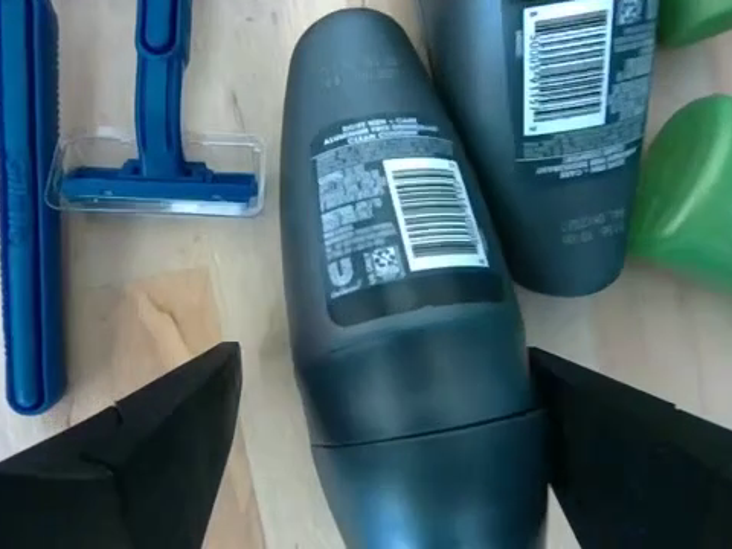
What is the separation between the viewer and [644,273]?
127mm

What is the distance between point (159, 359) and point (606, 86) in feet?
0.342

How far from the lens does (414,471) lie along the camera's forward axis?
0.255 ft

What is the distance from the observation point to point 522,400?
3.30 inches

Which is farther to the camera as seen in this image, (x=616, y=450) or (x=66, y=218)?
(x=66, y=218)

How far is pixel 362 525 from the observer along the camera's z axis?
82 millimetres

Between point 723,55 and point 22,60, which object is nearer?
point 22,60

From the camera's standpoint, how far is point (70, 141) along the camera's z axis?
10.2 cm

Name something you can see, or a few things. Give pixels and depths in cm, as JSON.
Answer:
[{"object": "grey oval tube", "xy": [407, 290], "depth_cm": 8.1}]

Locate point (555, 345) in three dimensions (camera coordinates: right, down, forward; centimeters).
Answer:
(4.6, 1.7, 12.2)

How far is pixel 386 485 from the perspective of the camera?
0.079 meters

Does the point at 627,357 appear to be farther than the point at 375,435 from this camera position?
Yes

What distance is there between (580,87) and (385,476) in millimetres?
77

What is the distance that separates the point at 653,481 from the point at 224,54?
0.112 metres

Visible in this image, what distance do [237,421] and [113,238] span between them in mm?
48

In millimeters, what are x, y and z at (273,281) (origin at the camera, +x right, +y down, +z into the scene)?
(-21, 2, 110)

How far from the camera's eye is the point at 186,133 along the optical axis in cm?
10.7

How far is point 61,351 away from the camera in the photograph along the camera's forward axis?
0.099 meters
